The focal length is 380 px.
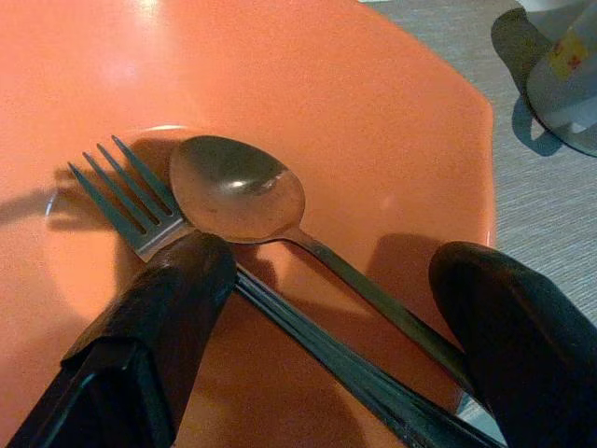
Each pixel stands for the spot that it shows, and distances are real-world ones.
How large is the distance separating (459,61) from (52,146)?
0.737 ft

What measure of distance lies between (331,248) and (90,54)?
108 mm

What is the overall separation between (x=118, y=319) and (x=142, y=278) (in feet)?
0.040

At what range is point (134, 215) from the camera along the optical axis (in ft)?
0.413

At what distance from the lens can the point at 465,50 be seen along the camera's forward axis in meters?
0.239

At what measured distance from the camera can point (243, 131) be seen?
0.153 m

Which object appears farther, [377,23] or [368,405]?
[377,23]

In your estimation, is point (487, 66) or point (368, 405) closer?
point (368, 405)

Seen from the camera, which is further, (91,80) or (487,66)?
(487,66)

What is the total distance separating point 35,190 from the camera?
0.387ft

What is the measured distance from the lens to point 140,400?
0.193 feet

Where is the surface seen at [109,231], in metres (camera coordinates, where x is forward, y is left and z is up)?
(0.124, 0.064, -0.003)

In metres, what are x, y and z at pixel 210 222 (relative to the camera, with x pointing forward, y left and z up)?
(0.119, 0.029, 0.000)

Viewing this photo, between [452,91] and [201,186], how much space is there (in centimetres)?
9.5

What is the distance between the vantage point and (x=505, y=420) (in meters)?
0.072

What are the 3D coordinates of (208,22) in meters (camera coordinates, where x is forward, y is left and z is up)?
(0.145, 0.036, 0.078)

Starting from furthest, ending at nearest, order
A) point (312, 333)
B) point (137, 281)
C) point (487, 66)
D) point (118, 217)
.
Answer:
point (487, 66), point (118, 217), point (312, 333), point (137, 281)

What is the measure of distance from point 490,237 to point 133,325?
0.097 meters

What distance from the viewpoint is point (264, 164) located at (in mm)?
136

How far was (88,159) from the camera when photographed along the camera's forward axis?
0.129m

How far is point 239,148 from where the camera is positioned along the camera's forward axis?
13.6 cm

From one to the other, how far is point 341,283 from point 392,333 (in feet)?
0.071

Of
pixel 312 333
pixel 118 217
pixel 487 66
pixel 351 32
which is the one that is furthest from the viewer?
pixel 487 66
